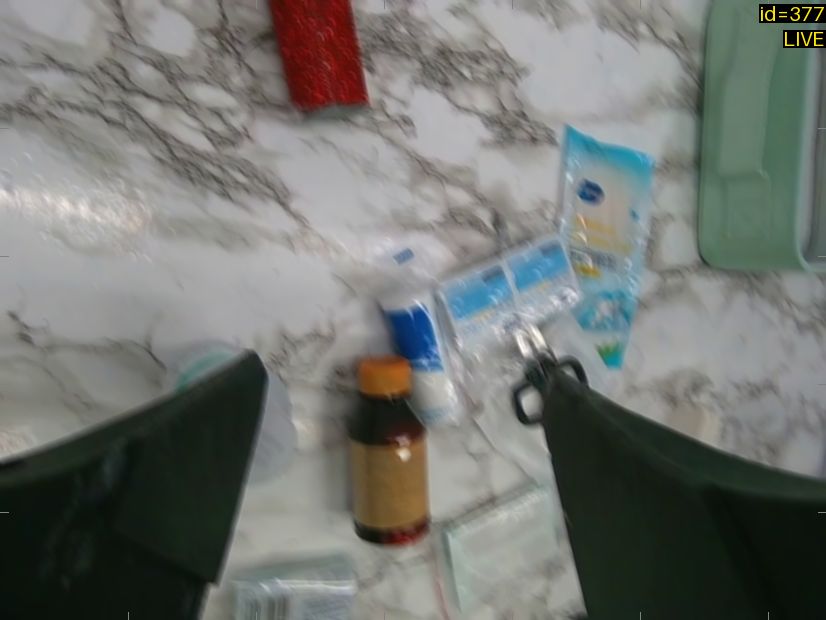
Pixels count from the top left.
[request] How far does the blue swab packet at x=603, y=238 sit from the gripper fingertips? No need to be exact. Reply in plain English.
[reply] From the fingertips, the distance to the blue swab packet at x=603, y=238 comes to 28 centimeters.
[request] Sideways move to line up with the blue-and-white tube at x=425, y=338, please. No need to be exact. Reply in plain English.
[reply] Laterally, the blue-and-white tube at x=425, y=338 lies away from the gripper tips by 1 centimeter to the right.
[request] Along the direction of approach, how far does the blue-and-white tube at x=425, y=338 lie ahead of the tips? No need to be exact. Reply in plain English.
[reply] The fingertips would draw even with the blue-and-white tube at x=425, y=338 after a forward move of 9 centimeters.
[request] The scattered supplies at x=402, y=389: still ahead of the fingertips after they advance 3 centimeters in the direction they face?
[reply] yes
